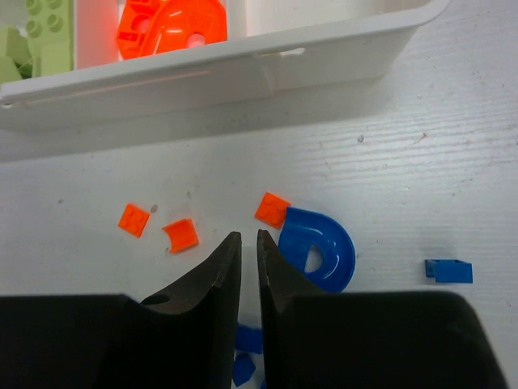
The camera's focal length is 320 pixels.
**Would sliding the small blue lego at 447,271 leftward in the image start closing the horizontal gap to the small orange brick at 270,212?**
yes

**Packing a shelf left to right in the order shown in the photo, does the small orange brick at 270,212 go in before or after the small blue lego at 447,271?**
before

